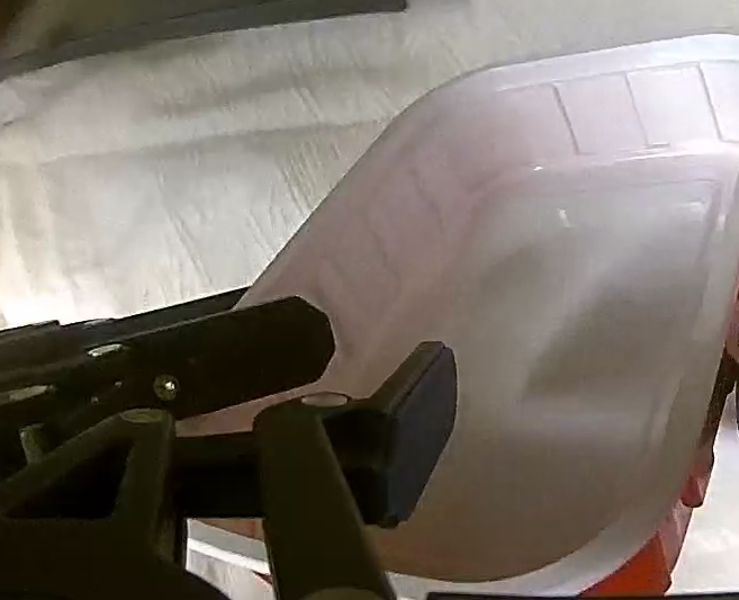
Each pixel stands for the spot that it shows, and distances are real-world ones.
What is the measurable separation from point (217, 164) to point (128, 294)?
110 mm

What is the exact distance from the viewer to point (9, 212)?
65.1 centimetres

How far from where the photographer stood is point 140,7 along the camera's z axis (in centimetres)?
48.2

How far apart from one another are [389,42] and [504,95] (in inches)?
9.72

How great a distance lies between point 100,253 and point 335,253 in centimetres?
40.1

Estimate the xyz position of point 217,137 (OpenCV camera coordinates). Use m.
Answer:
(-0.093, -0.092, 0.492)

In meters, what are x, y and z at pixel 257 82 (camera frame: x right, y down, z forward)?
(-0.069, -0.124, 0.484)

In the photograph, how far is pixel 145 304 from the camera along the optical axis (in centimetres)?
51.9

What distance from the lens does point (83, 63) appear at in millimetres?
589

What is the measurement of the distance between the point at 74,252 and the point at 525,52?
0.35m

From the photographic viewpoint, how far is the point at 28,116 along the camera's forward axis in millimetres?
639

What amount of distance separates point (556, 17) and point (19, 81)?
480 mm

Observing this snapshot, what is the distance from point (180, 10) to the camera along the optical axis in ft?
1.55

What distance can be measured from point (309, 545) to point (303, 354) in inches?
4.45

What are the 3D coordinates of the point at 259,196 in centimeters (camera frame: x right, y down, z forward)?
(-6.2, -5.5, 46.4)

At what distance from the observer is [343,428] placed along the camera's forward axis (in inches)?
4.23

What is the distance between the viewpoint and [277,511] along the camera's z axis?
78 mm

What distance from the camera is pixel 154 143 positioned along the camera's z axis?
0.53 metres
